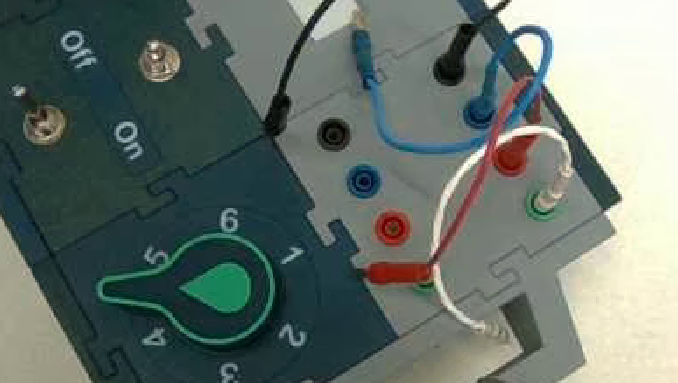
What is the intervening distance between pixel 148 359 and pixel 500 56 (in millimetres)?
188

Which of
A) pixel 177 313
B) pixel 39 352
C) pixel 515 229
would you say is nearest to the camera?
pixel 177 313

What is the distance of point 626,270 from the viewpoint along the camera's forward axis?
1.266 feet

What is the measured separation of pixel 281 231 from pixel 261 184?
0.021 m

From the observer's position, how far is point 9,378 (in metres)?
0.360

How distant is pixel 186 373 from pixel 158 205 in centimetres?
6.8

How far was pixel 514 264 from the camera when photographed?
0.295m

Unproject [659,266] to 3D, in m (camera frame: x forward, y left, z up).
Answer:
(0.387, -0.167, -0.040)

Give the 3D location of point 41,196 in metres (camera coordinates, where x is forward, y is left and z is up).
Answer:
(0.298, 0.119, -0.003)

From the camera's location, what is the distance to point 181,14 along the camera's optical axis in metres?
0.323

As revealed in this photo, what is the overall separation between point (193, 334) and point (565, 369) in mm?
144

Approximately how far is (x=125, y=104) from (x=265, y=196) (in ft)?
0.230

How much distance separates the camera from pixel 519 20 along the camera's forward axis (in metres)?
0.426

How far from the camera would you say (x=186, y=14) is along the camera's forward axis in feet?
1.061

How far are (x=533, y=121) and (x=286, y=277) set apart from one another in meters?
0.120

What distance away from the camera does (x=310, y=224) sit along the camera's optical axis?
0.979 feet

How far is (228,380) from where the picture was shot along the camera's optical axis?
279mm

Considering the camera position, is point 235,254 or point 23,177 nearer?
point 235,254

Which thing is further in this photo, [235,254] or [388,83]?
[388,83]

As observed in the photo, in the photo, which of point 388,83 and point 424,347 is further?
point 388,83

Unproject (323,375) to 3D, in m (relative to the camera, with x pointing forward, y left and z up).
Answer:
(0.281, 0.006, -0.071)

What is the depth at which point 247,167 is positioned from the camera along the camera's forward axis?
11.99 inches

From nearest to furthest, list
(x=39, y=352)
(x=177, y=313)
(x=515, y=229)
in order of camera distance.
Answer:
1. (x=177, y=313)
2. (x=515, y=229)
3. (x=39, y=352)
